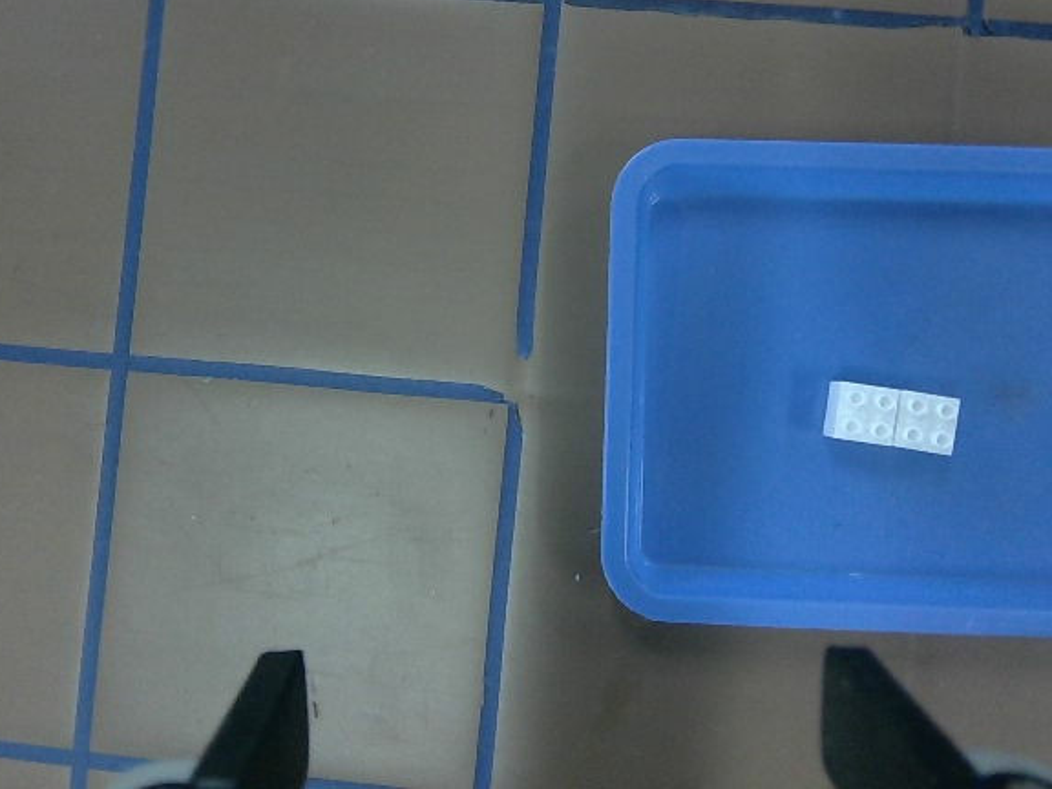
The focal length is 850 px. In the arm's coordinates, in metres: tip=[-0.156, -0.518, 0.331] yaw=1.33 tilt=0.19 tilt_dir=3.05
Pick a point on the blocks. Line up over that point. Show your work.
Blocks: pixel (895, 420)
Where the gripper would land: (547, 492)
Gap right in the image ≈ 0.194 m
Gap up in the image ≈ 0.038 m
Image right, in the arm's axes = (cos(yaw), sin(yaw)) = (cos(1.33), sin(1.33)) = (0.238, 0.971)
Image up, in the arm's axes = (-sin(yaw), cos(yaw)) = (-0.971, 0.238)
Move = gap right * image right + gap up * image up = 0.194 * (0.238, 0.971) + 0.038 * (-0.971, 0.238) = (0.009, 0.197) m
New position = tip + move = (-0.156, -0.518) + (0.009, 0.197) = (-0.147, -0.321) m
Distance to move = sqrt(0.009^2 + 0.197^2) = 0.197 m
Lined up to begin with (within 0.02 m)? 0.197 >= 0.02, so no
